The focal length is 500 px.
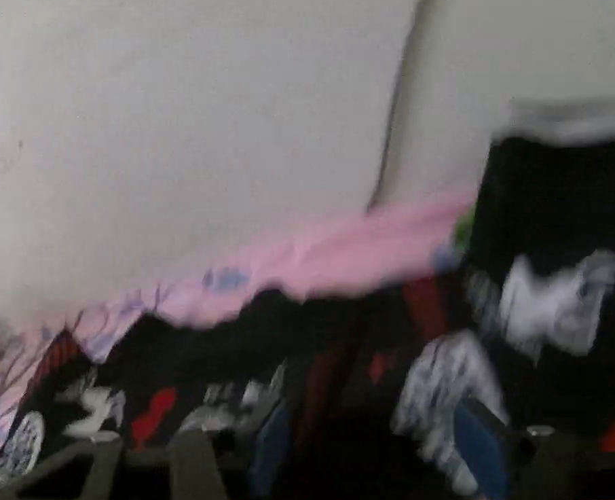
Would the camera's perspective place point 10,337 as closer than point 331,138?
No

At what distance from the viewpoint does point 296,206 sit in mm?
432

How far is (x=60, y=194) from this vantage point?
0.467 m

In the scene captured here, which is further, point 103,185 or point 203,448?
point 103,185

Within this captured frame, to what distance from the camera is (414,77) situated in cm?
38.0

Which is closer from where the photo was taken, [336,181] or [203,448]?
[203,448]

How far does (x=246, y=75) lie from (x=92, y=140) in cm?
16.2

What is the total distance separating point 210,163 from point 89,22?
0.583 ft

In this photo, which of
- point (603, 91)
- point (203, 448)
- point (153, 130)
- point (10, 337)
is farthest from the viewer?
point (10, 337)

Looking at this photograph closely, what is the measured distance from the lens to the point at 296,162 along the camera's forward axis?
1.377 feet

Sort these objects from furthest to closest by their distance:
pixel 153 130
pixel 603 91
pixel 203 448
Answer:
pixel 153 130, pixel 603 91, pixel 203 448

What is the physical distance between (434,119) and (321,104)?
3.60 inches

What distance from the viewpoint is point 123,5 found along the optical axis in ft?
1.264

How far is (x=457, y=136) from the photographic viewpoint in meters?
0.390

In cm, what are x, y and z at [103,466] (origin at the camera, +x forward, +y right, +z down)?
(7.6, -3.6, 3.6)

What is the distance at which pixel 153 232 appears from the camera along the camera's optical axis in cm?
46.3

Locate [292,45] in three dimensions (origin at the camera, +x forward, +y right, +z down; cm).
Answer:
(38.6, -1.4, -16.5)

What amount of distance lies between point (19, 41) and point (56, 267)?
9.41 inches

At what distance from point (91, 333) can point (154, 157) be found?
0.655 feet

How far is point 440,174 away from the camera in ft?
1.319

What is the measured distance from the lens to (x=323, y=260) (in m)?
0.439

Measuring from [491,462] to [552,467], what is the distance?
21 mm

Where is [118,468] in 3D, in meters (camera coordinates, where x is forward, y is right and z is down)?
(0.077, -0.033, 0.037)
